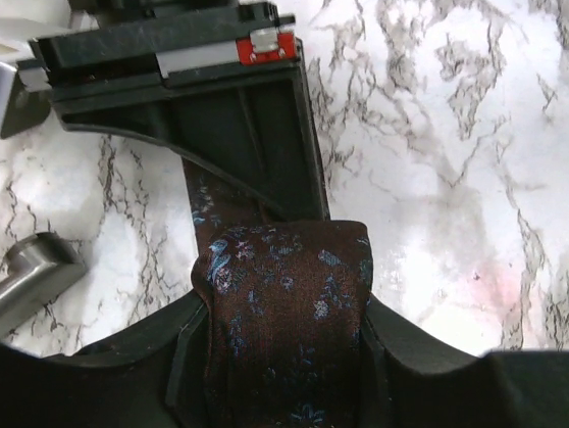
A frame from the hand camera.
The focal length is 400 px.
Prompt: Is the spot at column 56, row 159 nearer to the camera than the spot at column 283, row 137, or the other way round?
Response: the spot at column 283, row 137

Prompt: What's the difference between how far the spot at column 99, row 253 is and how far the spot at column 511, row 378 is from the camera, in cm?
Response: 16.9 cm

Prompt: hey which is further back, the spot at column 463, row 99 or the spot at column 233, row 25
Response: the spot at column 463, row 99

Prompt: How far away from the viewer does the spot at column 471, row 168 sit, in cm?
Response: 22.6 cm

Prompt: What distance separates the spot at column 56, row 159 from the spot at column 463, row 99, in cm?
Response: 23.4 cm

